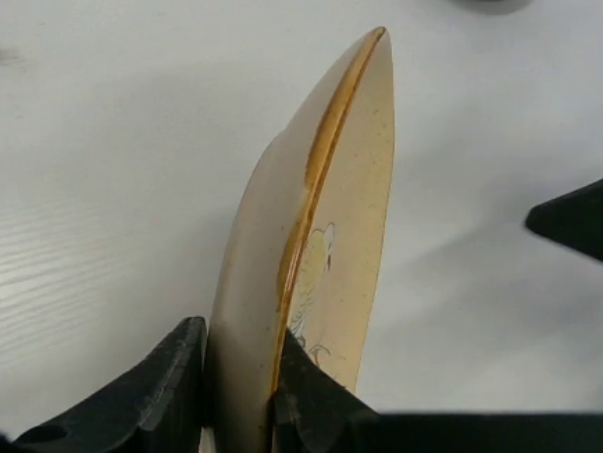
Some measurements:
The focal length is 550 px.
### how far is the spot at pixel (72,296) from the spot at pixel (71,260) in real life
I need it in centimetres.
It comes to 2 centimetres.

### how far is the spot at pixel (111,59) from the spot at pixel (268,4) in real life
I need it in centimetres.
It comes to 13 centimetres.

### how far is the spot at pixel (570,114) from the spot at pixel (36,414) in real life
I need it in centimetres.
It comes to 54 centimetres.

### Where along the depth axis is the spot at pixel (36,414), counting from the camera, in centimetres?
It's roughly 29 centimetres from the lens.

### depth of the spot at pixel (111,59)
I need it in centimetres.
Close to 35 centimetres.

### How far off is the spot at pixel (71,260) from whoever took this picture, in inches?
12 inches from the camera.

